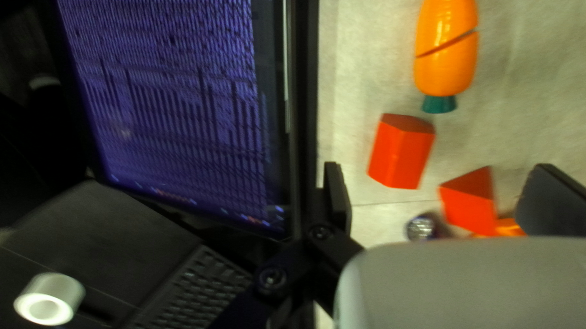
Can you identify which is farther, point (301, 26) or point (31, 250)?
point (31, 250)

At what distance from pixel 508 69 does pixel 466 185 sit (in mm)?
87

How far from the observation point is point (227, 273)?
50.0 cm

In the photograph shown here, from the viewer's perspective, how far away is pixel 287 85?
19.4cm

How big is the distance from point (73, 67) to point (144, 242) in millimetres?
290

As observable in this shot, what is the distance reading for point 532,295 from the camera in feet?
0.217

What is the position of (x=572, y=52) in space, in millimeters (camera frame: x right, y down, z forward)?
(190, -78, 222)

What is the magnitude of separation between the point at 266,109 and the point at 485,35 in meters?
0.150

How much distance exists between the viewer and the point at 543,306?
0.064 metres

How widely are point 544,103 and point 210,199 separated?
0.263 m

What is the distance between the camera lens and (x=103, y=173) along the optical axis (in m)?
0.320

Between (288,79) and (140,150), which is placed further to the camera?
(140,150)

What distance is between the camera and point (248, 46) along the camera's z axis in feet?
0.634

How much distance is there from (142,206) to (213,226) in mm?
101

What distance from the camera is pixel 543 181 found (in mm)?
135

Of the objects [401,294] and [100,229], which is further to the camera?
[100,229]

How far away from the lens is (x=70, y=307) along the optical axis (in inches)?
19.05

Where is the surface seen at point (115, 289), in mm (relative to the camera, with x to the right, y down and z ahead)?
(-283, 197, 521)

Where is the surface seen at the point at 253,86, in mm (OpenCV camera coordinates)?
(-25, -49, 204)

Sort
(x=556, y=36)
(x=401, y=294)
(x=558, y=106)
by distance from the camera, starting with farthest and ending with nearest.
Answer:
(x=558, y=106)
(x=556, y=36)
(x=401, y=294)

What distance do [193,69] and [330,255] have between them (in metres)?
0.169

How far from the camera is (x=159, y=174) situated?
28.1 centimetres

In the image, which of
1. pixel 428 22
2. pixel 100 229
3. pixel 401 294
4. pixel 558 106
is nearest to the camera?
pixel 401 294
